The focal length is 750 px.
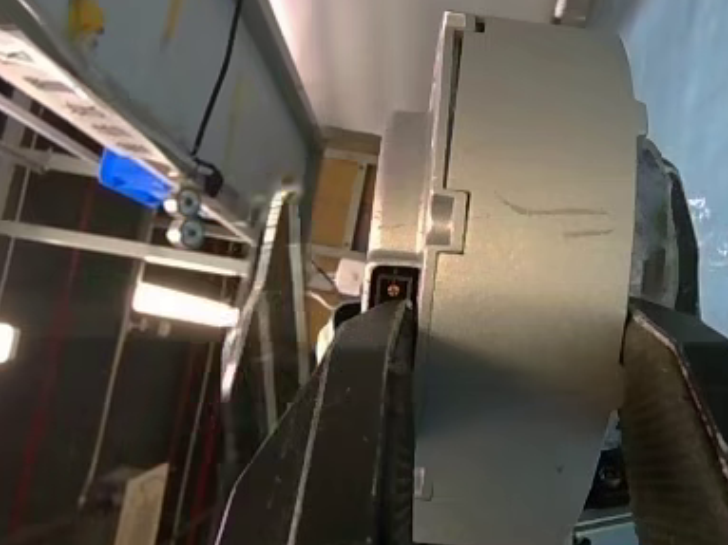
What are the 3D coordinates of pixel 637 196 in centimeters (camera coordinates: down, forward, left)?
(-1.0, 9.9, -3.7)

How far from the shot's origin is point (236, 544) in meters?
0.064

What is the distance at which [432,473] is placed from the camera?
0.099 m

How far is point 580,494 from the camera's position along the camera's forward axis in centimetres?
9.9

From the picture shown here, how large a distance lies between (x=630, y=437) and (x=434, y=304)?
1.10 inches

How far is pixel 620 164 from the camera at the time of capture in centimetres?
9.0

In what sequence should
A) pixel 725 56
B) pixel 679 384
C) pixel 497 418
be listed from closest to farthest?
pixel 679 384
pixel 497 418
pixel 725 56

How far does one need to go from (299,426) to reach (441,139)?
0.041 meters

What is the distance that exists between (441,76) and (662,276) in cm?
4.1

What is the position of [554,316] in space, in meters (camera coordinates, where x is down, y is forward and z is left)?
(0.005, 0.088, -0.023)

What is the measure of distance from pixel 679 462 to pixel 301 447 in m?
0.036

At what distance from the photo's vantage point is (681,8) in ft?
1.486

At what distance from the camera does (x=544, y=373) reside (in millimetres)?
90

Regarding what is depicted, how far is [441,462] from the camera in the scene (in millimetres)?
98

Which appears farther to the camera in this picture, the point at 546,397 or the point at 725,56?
the point at 725,56

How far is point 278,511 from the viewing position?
6.5 centimetres

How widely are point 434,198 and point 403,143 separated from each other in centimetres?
2.5

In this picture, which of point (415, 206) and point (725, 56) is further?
point (725, 56)

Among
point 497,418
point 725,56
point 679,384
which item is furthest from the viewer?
point 725,56

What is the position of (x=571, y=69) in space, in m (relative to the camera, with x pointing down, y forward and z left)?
(-0.027, 0.097, -0.028)

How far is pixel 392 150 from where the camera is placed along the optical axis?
11.2 cm

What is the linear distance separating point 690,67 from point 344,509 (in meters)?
0.421
